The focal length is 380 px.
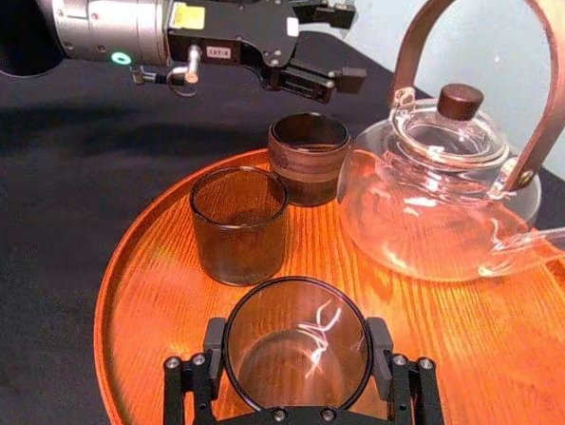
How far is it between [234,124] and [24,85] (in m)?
0.322

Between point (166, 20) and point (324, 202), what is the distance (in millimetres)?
188

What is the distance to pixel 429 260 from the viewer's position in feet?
0.816

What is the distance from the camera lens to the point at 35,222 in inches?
12.38

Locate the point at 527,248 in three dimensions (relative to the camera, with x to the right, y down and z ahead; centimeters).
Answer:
(14.7, 2.2, 22.2)

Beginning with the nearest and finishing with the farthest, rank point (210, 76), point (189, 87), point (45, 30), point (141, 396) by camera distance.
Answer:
point (141, 396) < point (45, 30) < point (189, 87) < point (210, 76)

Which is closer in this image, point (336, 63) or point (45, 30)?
point (45, 30)

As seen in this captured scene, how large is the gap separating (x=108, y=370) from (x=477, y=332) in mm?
227

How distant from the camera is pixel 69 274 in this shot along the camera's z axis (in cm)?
27.3

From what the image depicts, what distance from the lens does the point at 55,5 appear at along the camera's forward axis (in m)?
0.256

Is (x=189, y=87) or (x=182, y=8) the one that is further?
(x=189, y=87)

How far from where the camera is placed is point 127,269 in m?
0.270

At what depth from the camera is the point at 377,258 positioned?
27.1 centimetres

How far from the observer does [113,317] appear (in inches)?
9.42

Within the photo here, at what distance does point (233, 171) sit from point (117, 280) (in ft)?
0.366

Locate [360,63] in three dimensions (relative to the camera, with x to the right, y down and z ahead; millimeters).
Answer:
(131, -252, 631)

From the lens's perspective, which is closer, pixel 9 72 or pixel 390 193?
pixel 390 193

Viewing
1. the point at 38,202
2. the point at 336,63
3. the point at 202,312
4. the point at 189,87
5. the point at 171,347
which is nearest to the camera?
the point at 171,347

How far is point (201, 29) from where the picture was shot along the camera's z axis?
0.277 meters

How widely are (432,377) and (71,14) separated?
31.0 cm

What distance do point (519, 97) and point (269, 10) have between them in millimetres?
306

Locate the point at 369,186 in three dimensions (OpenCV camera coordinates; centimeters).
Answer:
(6.0, -1.8, 25.9)

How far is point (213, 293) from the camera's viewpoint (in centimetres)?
25.8
